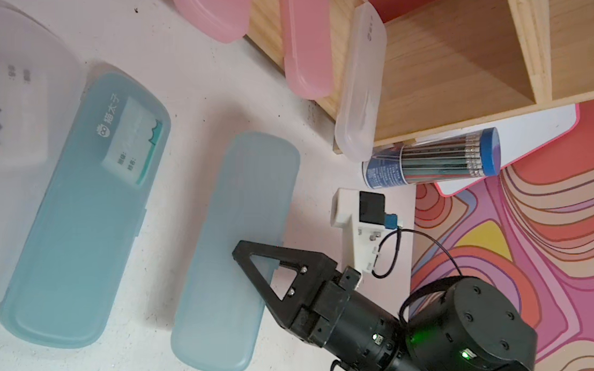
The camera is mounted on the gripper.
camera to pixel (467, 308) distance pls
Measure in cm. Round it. Looks like 26 centimetres.
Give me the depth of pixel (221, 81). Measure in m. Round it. That's 0.43 metres.
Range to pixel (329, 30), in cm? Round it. Looks like 47 centimetres.
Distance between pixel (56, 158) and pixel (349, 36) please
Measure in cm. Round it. Around 41 centimetres, point to point.
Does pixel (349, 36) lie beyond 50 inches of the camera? no
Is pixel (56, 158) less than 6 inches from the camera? no
